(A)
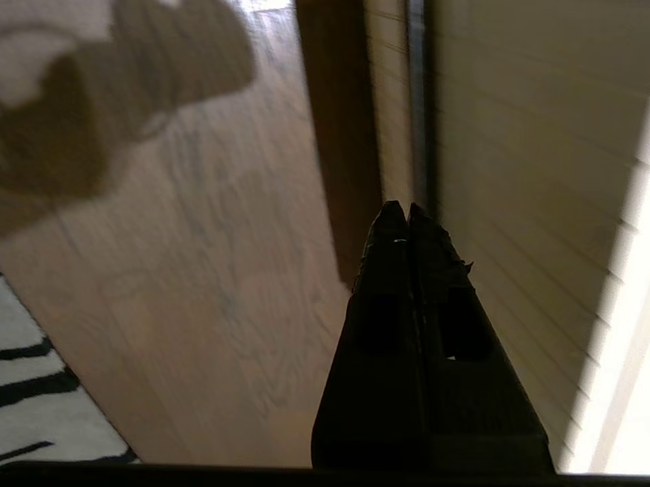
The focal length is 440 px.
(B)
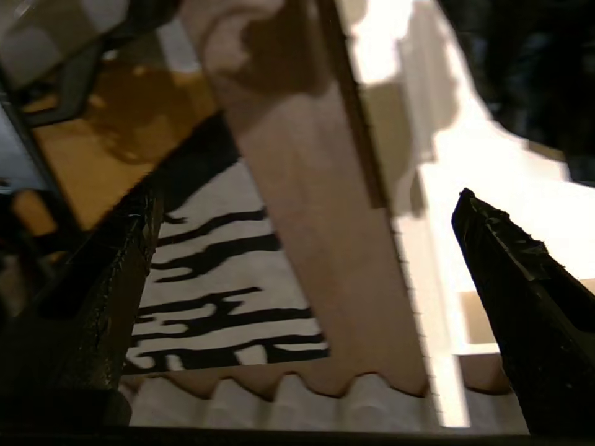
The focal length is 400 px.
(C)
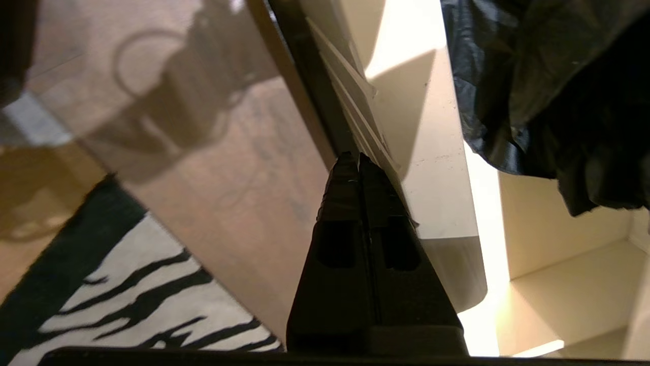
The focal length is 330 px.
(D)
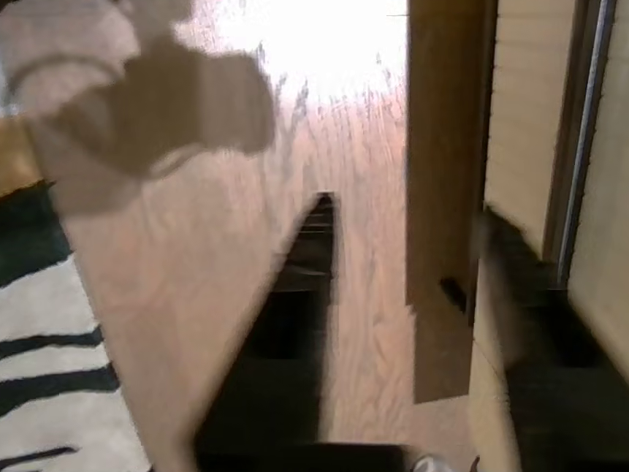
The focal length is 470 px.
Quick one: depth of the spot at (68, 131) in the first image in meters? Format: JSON {"answer_m": 0.480}
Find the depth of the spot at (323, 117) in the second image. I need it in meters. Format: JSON {"answer_m": 0.618}
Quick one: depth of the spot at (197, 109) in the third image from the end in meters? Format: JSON {"answer_m": 0.639}
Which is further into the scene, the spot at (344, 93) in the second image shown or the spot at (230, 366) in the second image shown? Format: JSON {"answer": "spot at (230, 366) in the second image shown"}
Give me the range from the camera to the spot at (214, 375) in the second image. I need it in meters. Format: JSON {"answer_m": 1.001}
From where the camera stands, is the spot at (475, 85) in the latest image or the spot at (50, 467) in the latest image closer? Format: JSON {"answer": "spot at (475, 85) in the latest image"}
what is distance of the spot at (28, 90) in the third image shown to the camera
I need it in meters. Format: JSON {"answer_m": 0.431}
